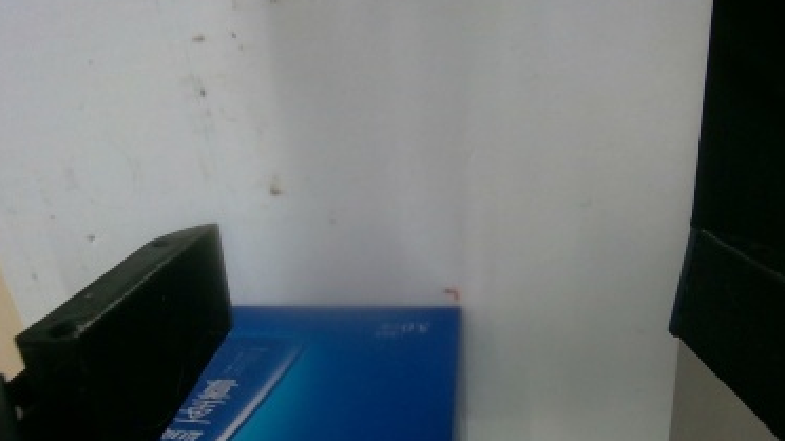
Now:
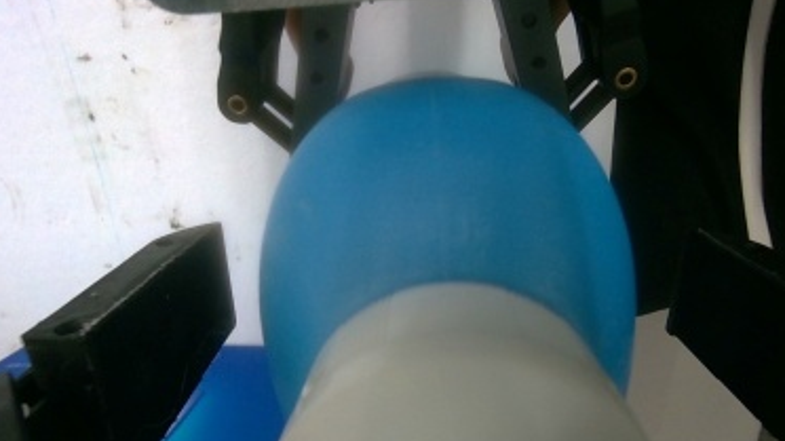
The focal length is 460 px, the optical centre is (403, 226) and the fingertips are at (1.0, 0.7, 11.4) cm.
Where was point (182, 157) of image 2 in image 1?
[281, 128]
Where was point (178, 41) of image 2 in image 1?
[282, 17]
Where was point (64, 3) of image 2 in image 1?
out of view
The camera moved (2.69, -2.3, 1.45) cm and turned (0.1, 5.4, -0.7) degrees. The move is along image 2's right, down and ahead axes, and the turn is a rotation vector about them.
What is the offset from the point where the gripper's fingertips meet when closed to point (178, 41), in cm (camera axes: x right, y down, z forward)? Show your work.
In image 1: (282, 17)
Lens distortion: small
With the camera's turn undone = (282, 17) rotated by (-0.1, -5.4, 0.7) degrees = (237, 10)
Shift in x = 237 - 178 = 59 px
Pixels from centre = 237 - 403 = -166 px
Depth = (focal length × move right - pixels from centre × move ahead) / shift = (460 × 2.69 - (-166) × 1.45) / 59 = (1237.4 - (-240.7)) / 59 = 1478.1 / 59 = 25.1 cm
Right of the camera ≈ -12.4 cm
Down from the camera ≈ -10.2 cm
From the fingertips = (right, down, depth) - fingertips = (-12.4, -10.2, 25.1) - (1.0, 0.7, 11.4) = (-13.4, -10.9, 13.7) cm
Between the fingers? no
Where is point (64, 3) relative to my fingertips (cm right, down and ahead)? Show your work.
In image 1: out of view, so can't triangulate
Depth by eye ≈ 24.3 cm
Right of the camera ≈ -18.1 cm
Down from the camera ≈ -11.9 cm
From the fingertips = (right, down, depth) - fingertips = (-18.1, -11.9, 24.3) - (1.0, 0.7, 11.4) = (-19.1, -12.6, 12.9) cm
Between the fingers? no
